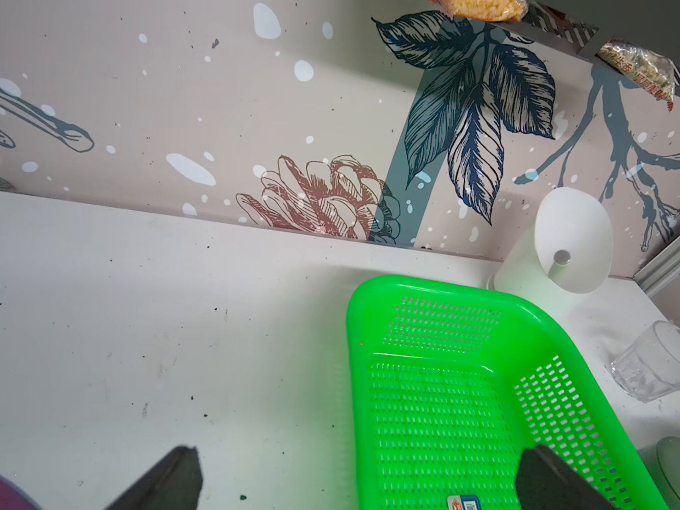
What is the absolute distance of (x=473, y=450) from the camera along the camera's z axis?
1.134 ft

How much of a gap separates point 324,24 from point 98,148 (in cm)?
31.9

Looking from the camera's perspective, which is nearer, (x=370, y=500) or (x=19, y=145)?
(x=370, y=500)

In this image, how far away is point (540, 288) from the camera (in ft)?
1.410

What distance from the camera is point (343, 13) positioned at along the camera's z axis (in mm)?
401

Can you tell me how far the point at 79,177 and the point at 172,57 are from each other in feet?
0.666

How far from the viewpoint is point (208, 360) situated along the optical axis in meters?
0.356

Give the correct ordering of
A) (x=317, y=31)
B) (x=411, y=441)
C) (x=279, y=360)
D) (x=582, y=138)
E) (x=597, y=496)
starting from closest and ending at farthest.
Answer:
(x=597, y=496) → (x=411, y=441) → (x=279, y=360) → (x=317, y=31) → (x=582, y=138)

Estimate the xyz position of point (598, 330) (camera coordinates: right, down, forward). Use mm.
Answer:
(435, 118, 547)

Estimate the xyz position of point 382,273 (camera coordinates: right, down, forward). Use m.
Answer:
(0.065, 0.026, 0.510)

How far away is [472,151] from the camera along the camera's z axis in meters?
0.526

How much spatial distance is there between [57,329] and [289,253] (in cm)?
25.4

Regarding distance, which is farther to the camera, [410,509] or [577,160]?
[577,160]

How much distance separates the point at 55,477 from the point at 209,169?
0.351 m

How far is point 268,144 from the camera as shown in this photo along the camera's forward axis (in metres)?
0.482

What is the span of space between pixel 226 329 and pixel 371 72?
342 mm

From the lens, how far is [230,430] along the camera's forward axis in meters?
0.315

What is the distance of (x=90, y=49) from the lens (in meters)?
0.399

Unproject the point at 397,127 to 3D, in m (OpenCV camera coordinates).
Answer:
(0.084, -0.169, 0.489)

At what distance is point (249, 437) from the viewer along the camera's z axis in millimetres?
314

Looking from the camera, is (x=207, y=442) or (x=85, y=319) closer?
(x=207, y=442)

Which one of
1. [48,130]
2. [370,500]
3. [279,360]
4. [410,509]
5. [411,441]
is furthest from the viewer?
[48,130]

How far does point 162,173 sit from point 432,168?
1.280 feet
